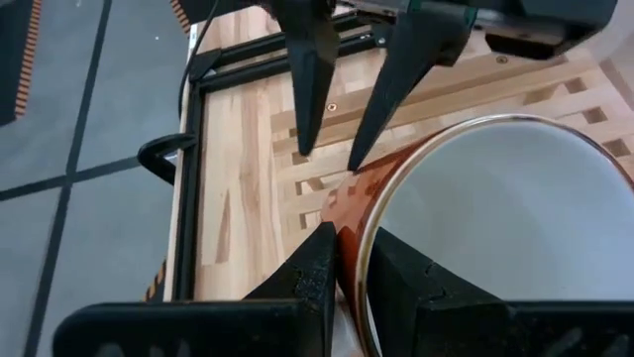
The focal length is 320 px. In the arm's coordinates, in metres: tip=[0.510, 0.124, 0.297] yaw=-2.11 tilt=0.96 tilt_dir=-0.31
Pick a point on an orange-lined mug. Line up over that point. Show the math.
Orange-lined mug: pixel (502, 196)
Where the gripper would land: (349, 237)
Gap right in the image: about 0.056 m
Gap up in the image: about 0.021 m
Image right, in the arm's axes = (cos(yaw), sin(yaw)) = (cos(-2.11), sin(-2.11)) = (-0.513, -0.858)
Image up, in the arm's axes = (-sin(yaw), cos(yaw)) = (0.858, -0.513)
Move = gap right * image right + gap up * image up = 0.056 * (-0.513, -0.858) + 0.021 * (0.858, -0.513) = (-0.011, -0.059) m
New position = tip + move = (0.510, 0.124) + (-0.011, -0.059) = (0.499, 0.065) m
Length of the move = sqrt((-0.011)^2 + (-0.059)^2) = 0.060 m
Lined up before the move (within 0.02 m)? 0.060 >= 0.02, so no
